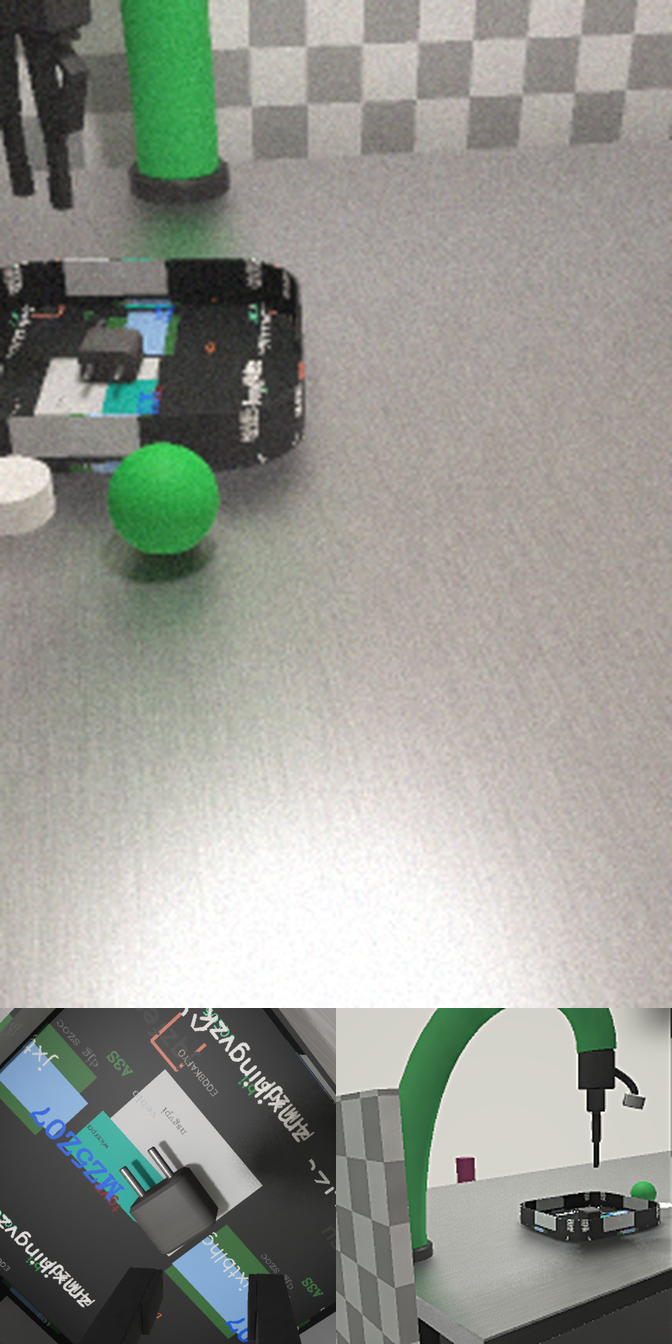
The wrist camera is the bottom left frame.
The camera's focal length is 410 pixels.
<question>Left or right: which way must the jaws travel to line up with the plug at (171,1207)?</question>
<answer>Left</answer>
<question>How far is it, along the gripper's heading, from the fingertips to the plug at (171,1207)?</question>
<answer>~8.9 centimeters</answer>
